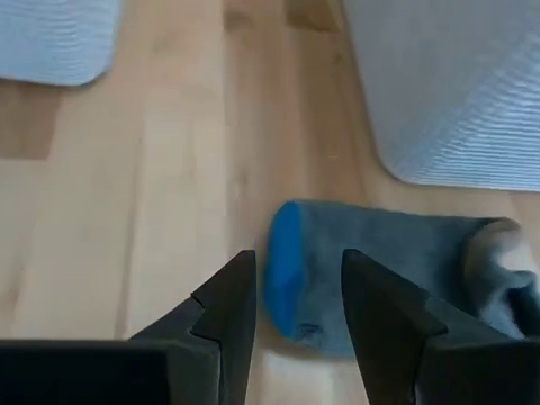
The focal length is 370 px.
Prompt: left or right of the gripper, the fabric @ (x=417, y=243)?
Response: Right.

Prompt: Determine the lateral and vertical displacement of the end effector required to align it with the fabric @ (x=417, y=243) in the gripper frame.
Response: Right: 7.1 centimetres, down: 3.0 centimetres.

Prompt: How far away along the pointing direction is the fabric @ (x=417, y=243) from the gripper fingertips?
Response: 7.4 centimetres.

